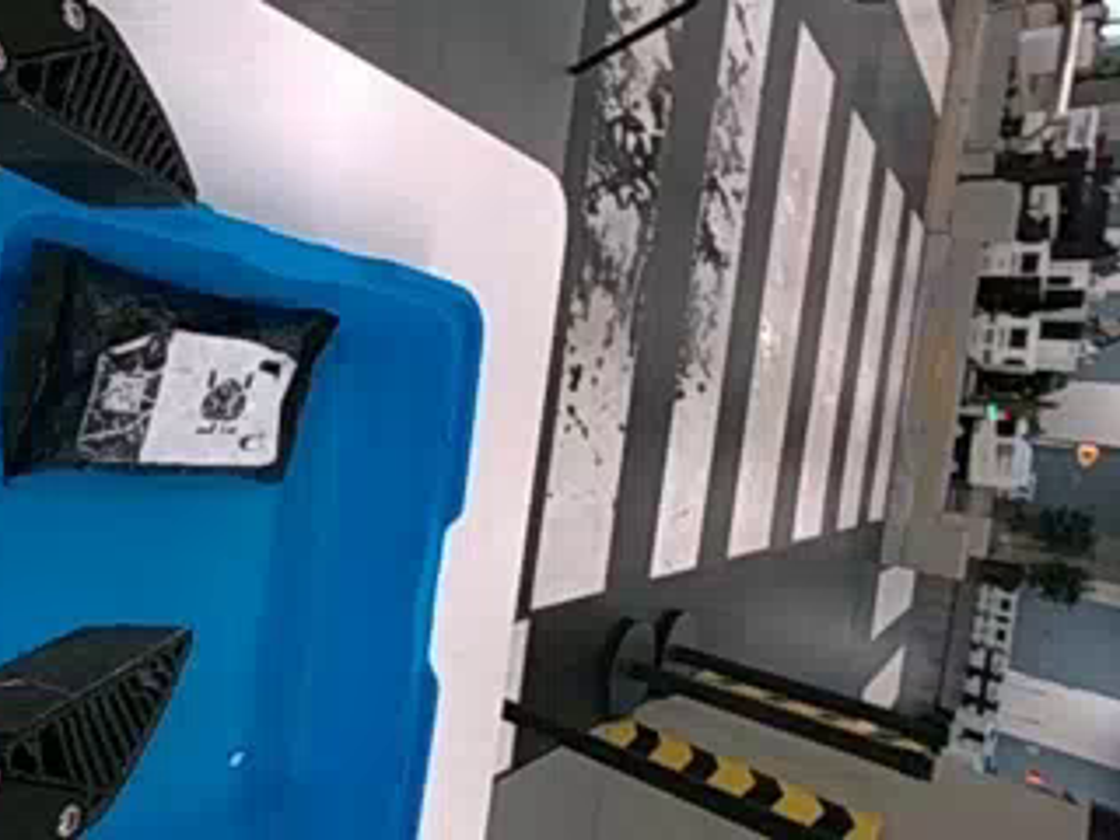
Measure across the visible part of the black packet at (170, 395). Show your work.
Physical size: about 12.4 cm
Edges: (7, 355), (295, 427)
Size in the image = sqrt((295 - 7)^2 + (427 - 355)^2) = 297 px
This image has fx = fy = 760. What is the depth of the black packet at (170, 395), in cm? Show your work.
Distance from the camera = focal length * physical size / size in the image = 760 * 12.4 / 297 = 31.7 cm
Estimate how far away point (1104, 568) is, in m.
8.889
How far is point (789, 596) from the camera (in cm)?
398.7
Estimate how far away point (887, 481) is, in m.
5.725
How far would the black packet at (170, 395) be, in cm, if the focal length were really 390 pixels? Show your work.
Distance from the camera = focal length * physical size / size in the image = 390 * 12.4 / 297 = 16.3 cm
